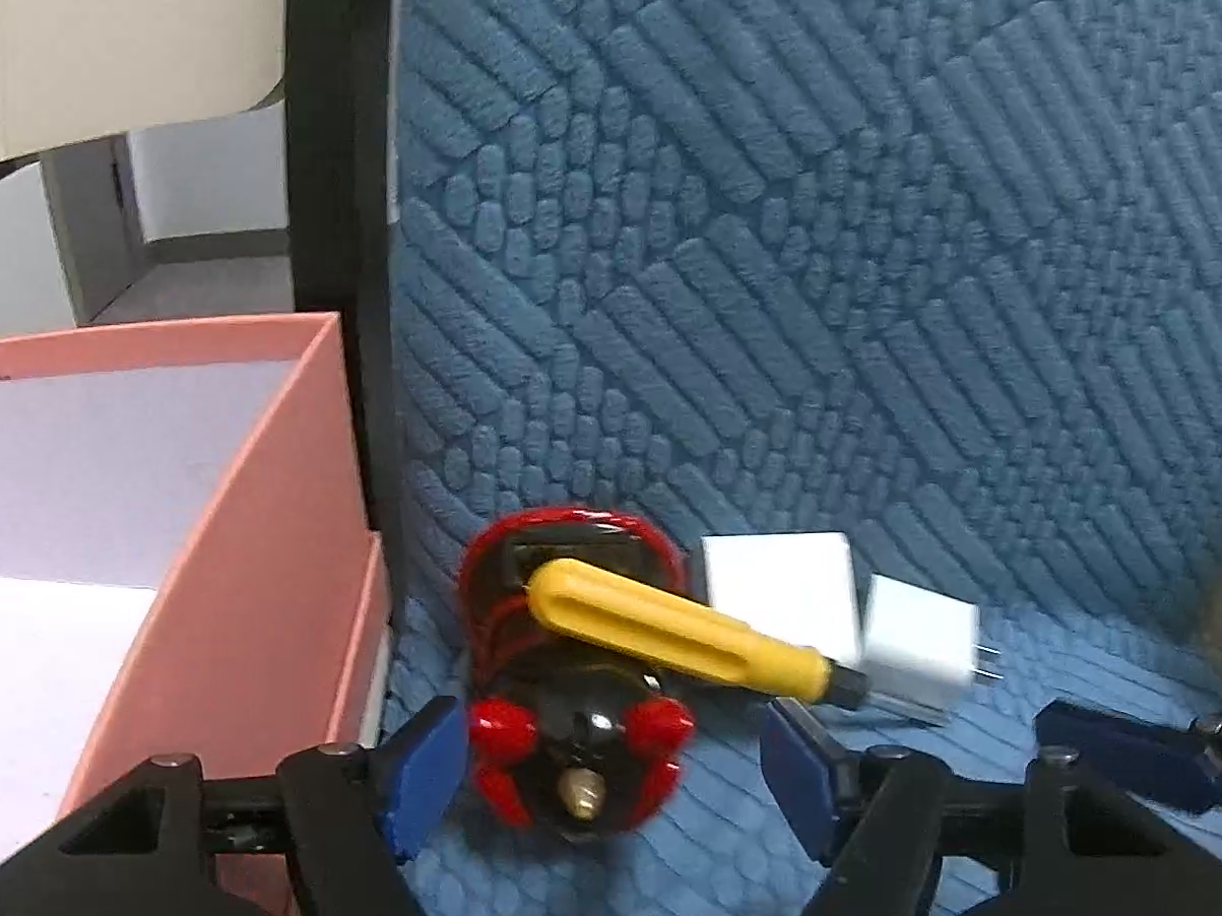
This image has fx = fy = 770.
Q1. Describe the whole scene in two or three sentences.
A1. A gripper with blue pads reaches toward a few small items on a blue quilted surface, including a shiny black and red object, a yellow-handled tool and two white blocky items, one with metal prongs. An open pink box with a pale interior stands on the left. Behind the items, the blue quilted fabric rises like a backrest, and part of a room shows at the upper left.

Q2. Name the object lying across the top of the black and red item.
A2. A yellow-handled tool

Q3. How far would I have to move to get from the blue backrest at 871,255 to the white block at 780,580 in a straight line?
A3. 117 millimetres.

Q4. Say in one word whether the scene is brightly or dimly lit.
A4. Brightly

